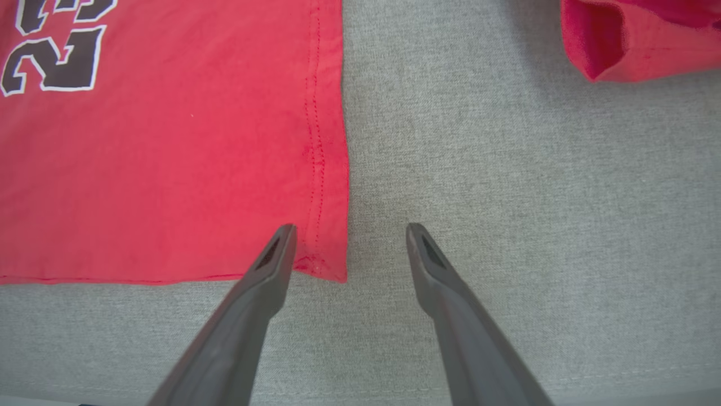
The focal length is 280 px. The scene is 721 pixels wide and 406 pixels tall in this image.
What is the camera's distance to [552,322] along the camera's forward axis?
0.407 ft

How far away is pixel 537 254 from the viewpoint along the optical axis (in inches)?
4.91

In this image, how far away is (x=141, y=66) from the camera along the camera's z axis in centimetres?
14.7

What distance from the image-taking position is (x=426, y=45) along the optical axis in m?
0.137

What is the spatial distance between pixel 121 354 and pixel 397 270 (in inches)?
5.95

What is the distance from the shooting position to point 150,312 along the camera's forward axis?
0.455 feet

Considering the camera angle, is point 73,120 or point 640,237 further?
point 73,120

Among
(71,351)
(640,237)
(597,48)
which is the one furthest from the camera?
(71,351)

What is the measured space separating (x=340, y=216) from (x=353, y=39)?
3.57 inches

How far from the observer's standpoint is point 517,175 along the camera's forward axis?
12.7 cm

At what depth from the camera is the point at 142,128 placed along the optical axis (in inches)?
5.61

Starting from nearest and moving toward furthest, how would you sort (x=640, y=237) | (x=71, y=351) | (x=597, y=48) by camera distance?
(x=597, y=48), (x=640, y=237), (x=71, y=351)

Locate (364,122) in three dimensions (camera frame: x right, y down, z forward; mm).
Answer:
(2, -38, 135)

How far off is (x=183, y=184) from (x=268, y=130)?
51mm

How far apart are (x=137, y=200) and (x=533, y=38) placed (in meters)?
0.216

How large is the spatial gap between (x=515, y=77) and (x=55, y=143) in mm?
247

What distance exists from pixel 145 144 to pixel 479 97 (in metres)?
0.171

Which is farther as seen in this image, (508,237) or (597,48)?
(508,237)

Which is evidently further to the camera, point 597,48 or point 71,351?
point 71,351

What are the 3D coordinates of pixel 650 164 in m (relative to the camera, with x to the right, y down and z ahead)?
(0.134, -0.017, 0.123)

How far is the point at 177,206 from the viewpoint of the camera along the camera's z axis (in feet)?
0.449

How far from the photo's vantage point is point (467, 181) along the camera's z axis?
0.421 feet

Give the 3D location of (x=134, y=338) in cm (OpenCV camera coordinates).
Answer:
(-11.7, 7.1, 13.9)
